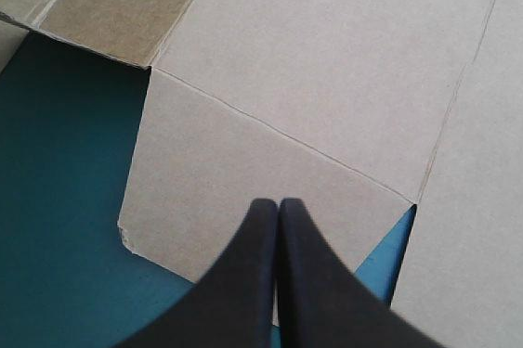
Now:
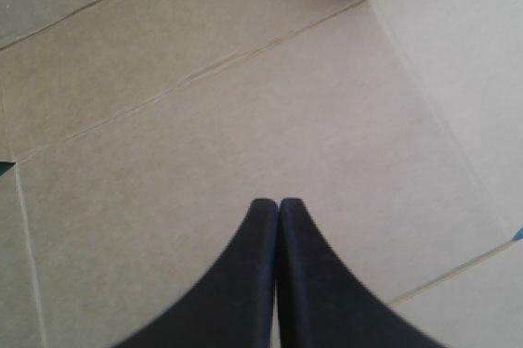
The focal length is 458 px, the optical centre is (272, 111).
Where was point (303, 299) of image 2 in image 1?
on the gripper
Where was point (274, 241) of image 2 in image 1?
on the gripper
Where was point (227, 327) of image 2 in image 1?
on the gripper
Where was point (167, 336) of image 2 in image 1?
on the gripper
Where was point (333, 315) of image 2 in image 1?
on the gripper
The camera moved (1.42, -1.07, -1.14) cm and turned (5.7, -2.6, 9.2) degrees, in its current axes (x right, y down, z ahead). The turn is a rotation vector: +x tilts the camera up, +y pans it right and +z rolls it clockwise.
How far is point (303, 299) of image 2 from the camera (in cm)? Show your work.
In image 1: it moves with the camera, so can't triangulate
Depth by eye ≈ 7.5 cm
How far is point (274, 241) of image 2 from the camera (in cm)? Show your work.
In image 1: it moves with the camera, so can't triangulate
Depth by eye ≈ 9.7 cm
